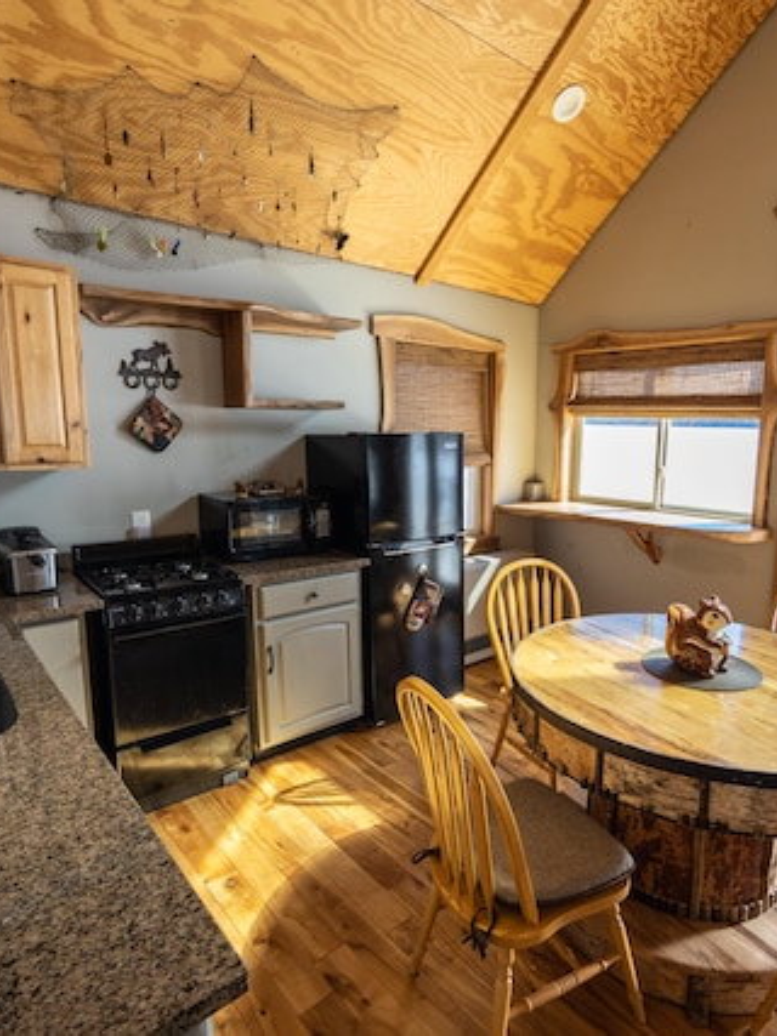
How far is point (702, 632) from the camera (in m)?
1.959
